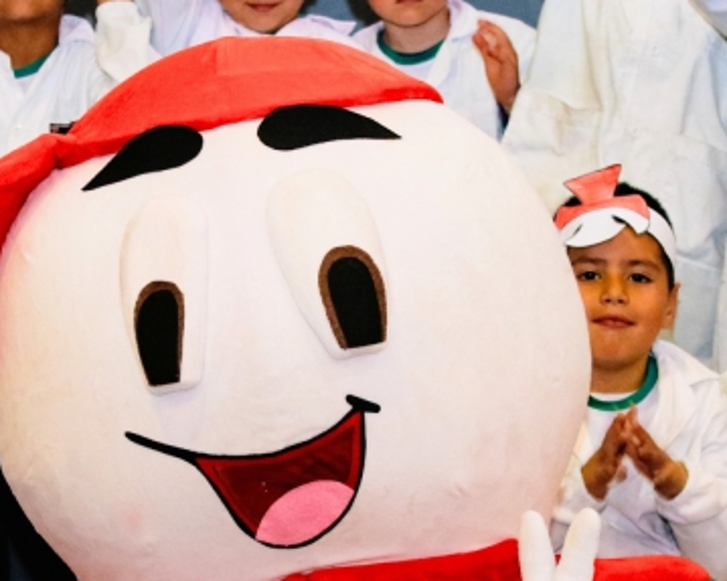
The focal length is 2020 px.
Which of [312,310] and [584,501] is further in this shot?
[584,501]

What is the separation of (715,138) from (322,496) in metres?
2.07

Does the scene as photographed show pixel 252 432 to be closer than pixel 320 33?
Yes

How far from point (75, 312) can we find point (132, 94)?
330 millimetres

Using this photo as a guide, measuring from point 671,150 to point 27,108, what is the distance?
125 centimetres

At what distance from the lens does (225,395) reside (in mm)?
2032

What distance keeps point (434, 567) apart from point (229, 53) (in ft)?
2.11

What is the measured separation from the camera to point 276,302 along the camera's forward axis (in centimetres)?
205

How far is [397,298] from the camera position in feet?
6.83

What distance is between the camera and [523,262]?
7.16ft

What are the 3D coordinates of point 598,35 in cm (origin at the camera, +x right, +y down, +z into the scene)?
(46, -50, 401)

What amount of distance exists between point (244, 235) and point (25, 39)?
208 cm

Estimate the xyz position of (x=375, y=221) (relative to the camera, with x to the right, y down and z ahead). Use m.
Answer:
(0.01, -0.07, 2.11)

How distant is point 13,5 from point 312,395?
2125 millimetres

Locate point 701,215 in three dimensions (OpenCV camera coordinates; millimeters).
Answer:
(642, -141, 3894)

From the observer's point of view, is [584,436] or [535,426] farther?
[584,436]

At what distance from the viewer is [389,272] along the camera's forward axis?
6.86 feet

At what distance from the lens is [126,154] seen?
7.31 ft

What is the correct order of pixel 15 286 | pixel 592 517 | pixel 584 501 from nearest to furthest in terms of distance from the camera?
pixel 592 517, pixel 15 286, pixel 584 501

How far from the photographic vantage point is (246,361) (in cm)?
203

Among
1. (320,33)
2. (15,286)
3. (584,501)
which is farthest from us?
(320,33)

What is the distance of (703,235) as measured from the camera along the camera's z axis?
153 inches

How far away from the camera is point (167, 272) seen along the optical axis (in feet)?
6.76
